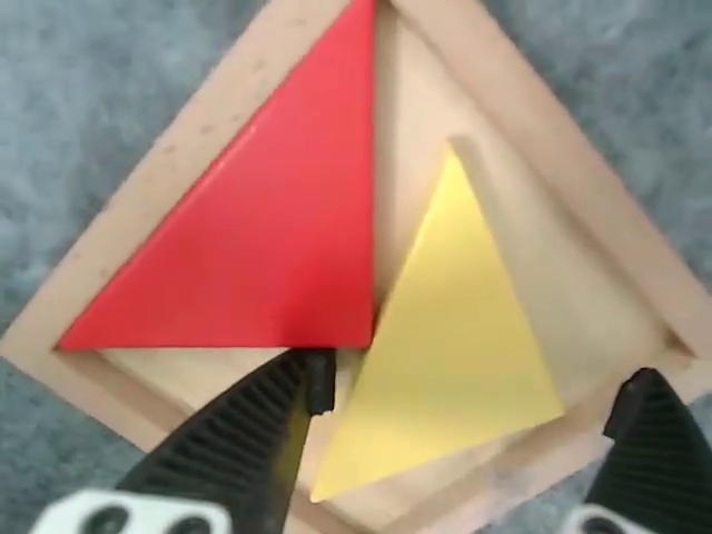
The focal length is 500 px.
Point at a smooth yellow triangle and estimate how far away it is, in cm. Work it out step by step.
Position in the image: (453, 377)
Edges: (380, 323), (556, 395)
Apparent size = sqrt((556 - 380)^2 + (395 - 323)^2) = 190 px
Actual size: about 4.9 cm
Distance = focal length * actual size / apparent size = 500 * 4.9 / 190 = 12.9 cm
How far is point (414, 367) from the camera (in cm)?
12.7
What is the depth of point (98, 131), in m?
0.112
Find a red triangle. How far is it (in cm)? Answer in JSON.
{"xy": [260, 260], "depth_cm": 11.4}
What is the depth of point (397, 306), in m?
0.120
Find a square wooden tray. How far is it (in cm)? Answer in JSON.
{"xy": [614, 305], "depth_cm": 12.3}
